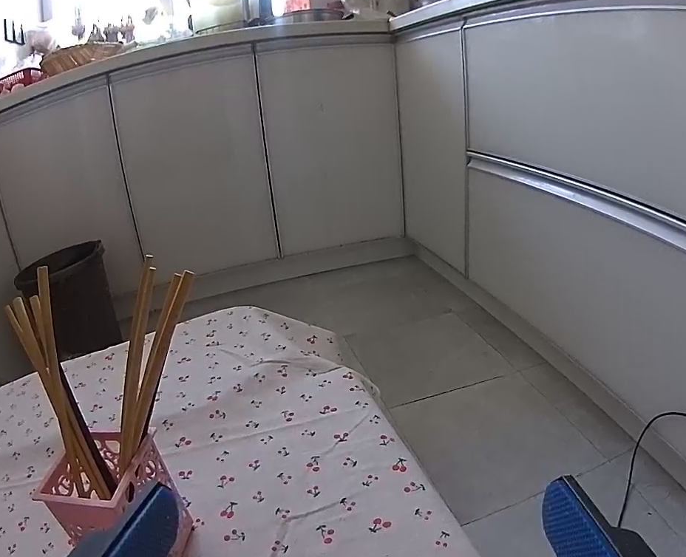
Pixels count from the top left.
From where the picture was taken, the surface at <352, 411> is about 44 centimetres away.
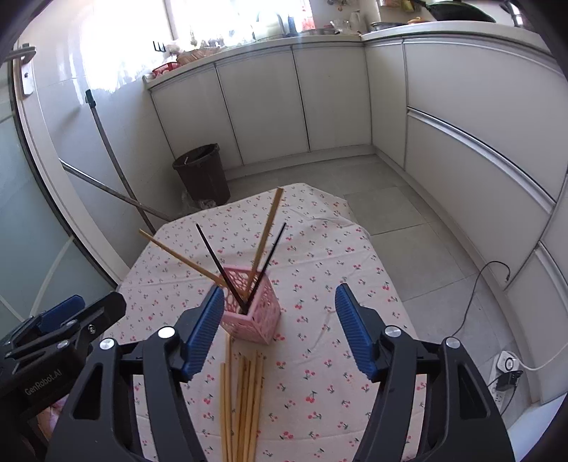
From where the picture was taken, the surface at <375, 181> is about 104 centimetres away.
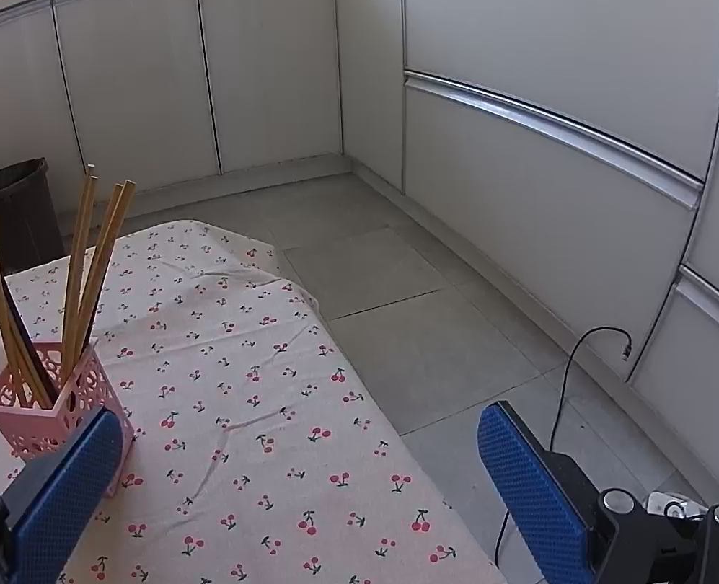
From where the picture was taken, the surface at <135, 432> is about 32 centimetres away.
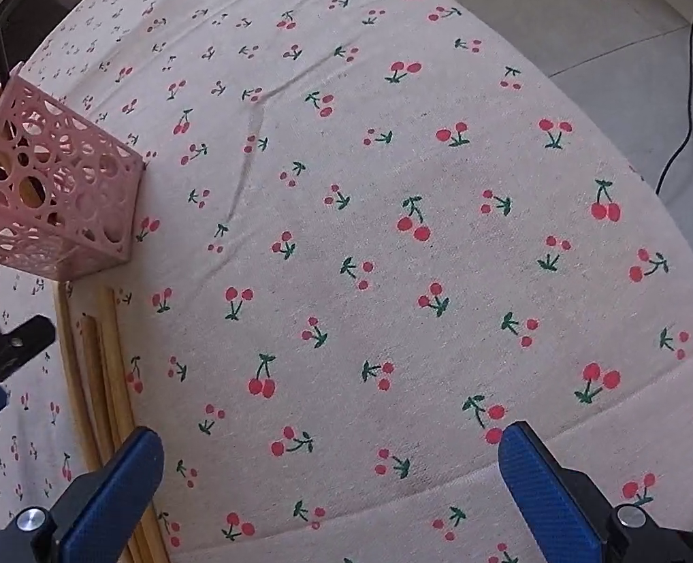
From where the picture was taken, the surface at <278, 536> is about 14 centimetres away.
